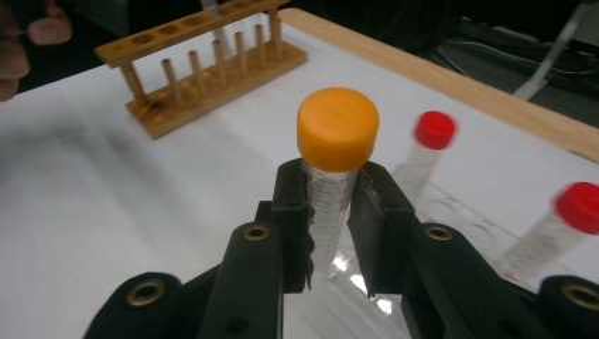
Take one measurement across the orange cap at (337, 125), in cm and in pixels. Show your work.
True size ≈ 1.8 cm
Edges: (337, 88), (337, 171)
Size in pixels = 171 − 88 = 83 px
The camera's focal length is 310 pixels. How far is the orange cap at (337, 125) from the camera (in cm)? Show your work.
Depth = focal length × true size ÷ size in pixels = 310 × 1.8 ÷ 83 = 6.7 cm
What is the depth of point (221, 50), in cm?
34.3
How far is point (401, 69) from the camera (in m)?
0.466
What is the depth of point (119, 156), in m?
0.325
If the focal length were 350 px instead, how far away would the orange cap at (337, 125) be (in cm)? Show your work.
Depth = focal length × true size ÷ size in pixels = 350 × 1.8 ÷ 83 = 7.6 cm
